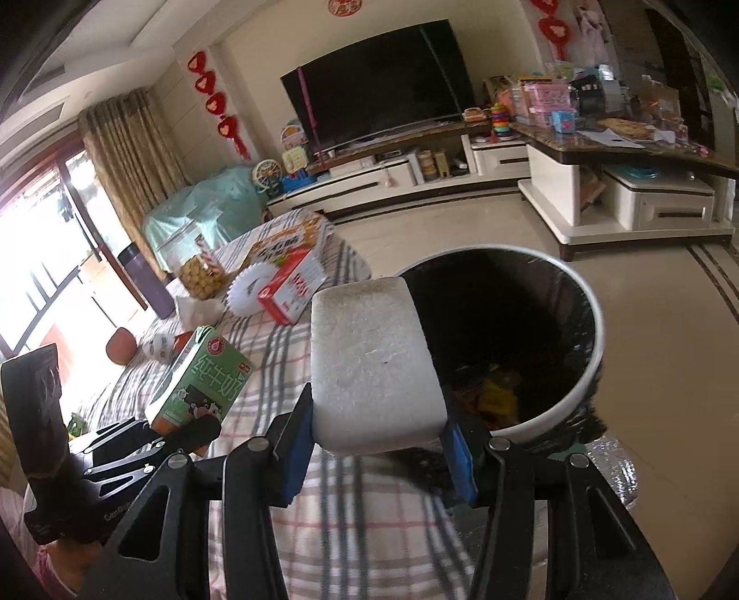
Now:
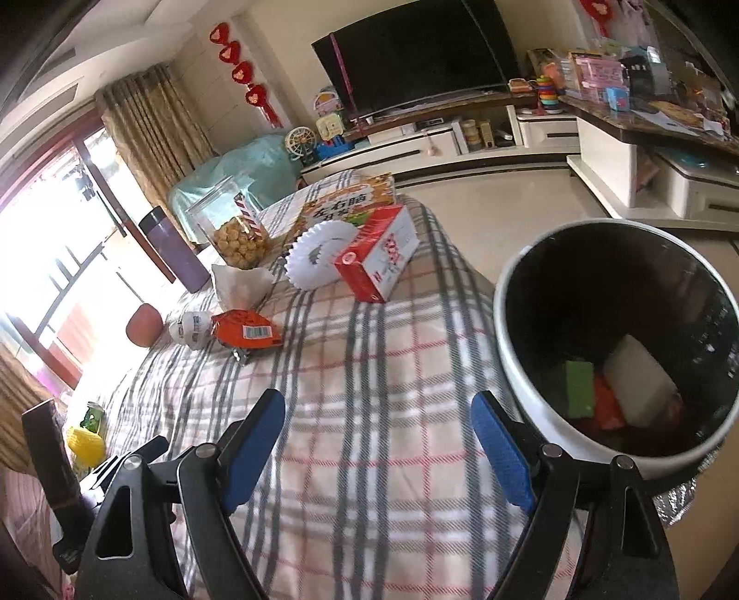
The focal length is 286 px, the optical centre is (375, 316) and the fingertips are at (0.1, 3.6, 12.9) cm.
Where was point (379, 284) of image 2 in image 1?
[287, 312]
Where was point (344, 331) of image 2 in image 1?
[264, 346]
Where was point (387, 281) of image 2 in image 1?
[295, 309]
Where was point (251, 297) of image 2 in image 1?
[205, 322]
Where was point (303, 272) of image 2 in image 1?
[240, 303]
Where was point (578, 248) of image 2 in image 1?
[457, 272]
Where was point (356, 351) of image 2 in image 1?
[269, 360]
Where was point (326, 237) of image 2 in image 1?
[259, 275]
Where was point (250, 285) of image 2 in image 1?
[205, 313]
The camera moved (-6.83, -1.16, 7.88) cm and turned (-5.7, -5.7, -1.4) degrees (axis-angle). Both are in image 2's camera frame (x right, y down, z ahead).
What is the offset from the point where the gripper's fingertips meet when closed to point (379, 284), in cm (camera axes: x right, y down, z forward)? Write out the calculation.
Match in image 1: (287, 312)
Lens distortion: small
Corrected for the turn = (287, 312) rotated by (5.7, 5.7, 1.4) degrees = (317, 282)
Parallax in x = 317 - 379 = -62 px
Pixels from centre = 317 - 375 = -58 px
Depth = (focal length * move right - pixels from centre * move ahead) / parallax = (286 * (-6.83) - (-58) * 7.88) / (-62) = (-1953.38 - (-457.04)) / (-62) = -1496.34 / (-62) = 24.1 cm
Right of the camera = (x - centre x) * depth / focal length = (379 - 375) * 24.1 / 286 = 0.3 cm
Down from the camera = (y - centre y) * depth / focal length = (284 - 316) * 24.1 / 286 = -2.7 cm
Offset = (right, down, depth) - fingertips = (0.3, -2.7, 24.1) - (0.1, 3.6, 12.9) = (0.2, -6.3, 11.2) cm
Would closing now pinch that exact spot? no
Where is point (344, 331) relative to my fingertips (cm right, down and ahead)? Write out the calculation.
Match in image 1: (264, 346)
Lens distortion: too large to triangulate
Estimated depth: about 23.3 cm
Right of the camera = (x - centre x) * depth / focal length = (344 - 375) * 23.3 / 286 = -2.5 cm
Down from the camera = (y - centre y) * depth / focal length = (331 - 316) * 23.3 / 286 = 1.2 cm
Offset = (right, down, depth) - fingertips = (-2.5, 1.2, 23.3) - (0.1, 3.6, 12.9) = (-2.6, -2.4, 10.4) cm
Would closing now pinch that exact spot? no
